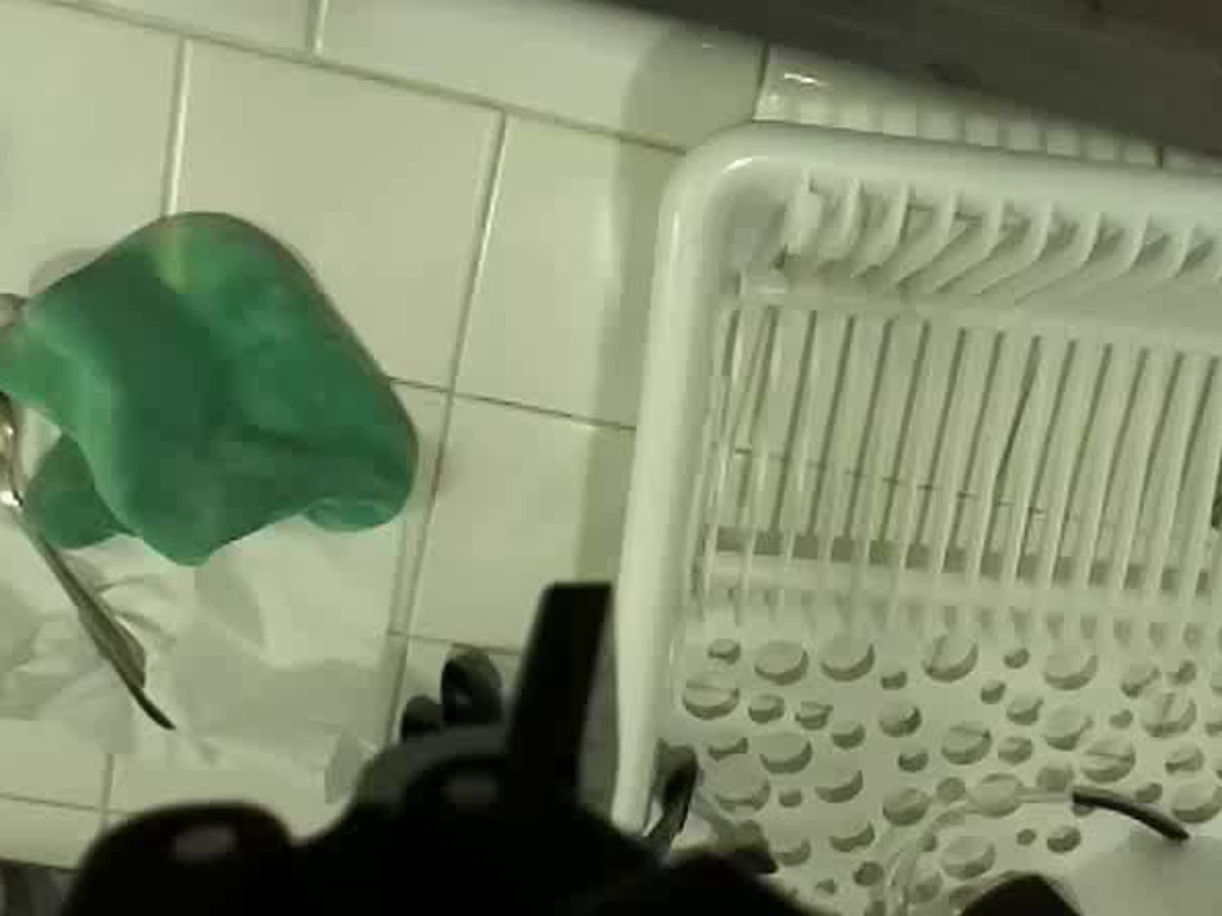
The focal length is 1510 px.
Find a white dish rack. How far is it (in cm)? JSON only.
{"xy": [976, 613], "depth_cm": 62.8}
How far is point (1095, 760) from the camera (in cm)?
66.7
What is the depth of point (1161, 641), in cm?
64.1
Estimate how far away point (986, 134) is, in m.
0.540
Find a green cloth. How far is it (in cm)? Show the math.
Pixel: (192, 366)
Edges: (31, 514), (346, 325)
Span in pixels = √((346 - 31)² + (514 - 325)²) = 367 px
Actual span ≈ 13.9 cm
Depth = focal length × actual span / span in pixels = 1510 × 13.9 / 367 = 57.2 cm
